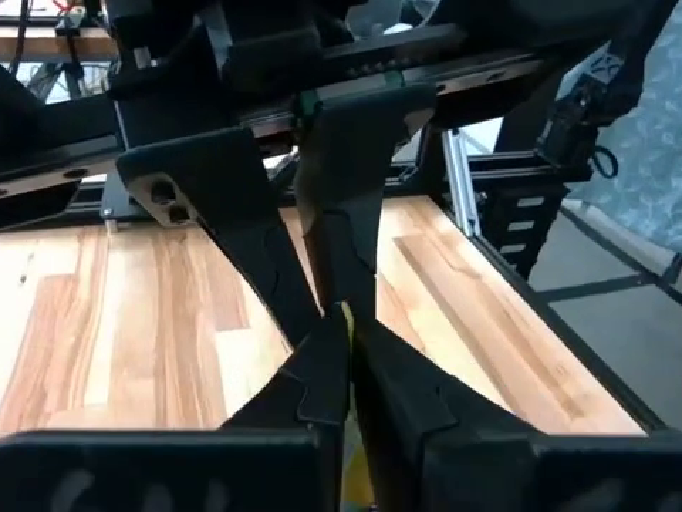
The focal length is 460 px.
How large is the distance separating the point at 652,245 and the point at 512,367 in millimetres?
2142

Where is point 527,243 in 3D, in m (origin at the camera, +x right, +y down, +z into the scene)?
(0.308, -0.020, 0.780)

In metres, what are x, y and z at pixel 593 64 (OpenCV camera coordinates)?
(0.340, -0.258, 0.640)

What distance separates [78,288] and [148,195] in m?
0.392

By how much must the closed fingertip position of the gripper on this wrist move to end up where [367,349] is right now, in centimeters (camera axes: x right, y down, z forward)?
(0.1, -0.3, -2.2)

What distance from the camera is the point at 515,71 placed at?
14.6cm

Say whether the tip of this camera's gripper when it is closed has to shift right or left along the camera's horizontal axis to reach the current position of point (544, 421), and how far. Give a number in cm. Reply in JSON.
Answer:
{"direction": "right", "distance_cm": 15.7}

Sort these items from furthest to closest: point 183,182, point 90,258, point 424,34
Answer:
1. point 90,258
2. point 424,34
3. point 183,182

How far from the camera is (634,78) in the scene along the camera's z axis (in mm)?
630

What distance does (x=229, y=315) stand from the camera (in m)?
0.430

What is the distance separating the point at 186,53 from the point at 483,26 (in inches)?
3.09

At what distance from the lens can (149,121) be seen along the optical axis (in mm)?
102

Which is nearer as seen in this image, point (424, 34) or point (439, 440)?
point (439, 440)

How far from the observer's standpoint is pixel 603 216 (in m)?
2.326

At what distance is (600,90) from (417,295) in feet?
1.339

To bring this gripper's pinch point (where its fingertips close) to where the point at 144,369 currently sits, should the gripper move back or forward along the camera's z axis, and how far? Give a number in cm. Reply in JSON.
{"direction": "forward", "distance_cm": 26.0}

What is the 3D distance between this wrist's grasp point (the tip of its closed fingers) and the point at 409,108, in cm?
5.7

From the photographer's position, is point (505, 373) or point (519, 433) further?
point (505, 373)

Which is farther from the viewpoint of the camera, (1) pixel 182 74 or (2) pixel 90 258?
(2) pixel 90 258

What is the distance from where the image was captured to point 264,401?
0.210 ft

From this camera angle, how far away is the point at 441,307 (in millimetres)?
469

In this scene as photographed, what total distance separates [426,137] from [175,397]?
0.448 meters

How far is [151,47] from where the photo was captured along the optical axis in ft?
0.358

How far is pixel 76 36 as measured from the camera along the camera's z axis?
1.211m

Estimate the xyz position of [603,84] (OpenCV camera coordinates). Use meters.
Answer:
(0.349, -0.228, 0.632)

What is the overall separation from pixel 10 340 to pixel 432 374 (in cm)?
42.8

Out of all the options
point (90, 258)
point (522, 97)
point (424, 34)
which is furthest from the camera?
point (90, 258)
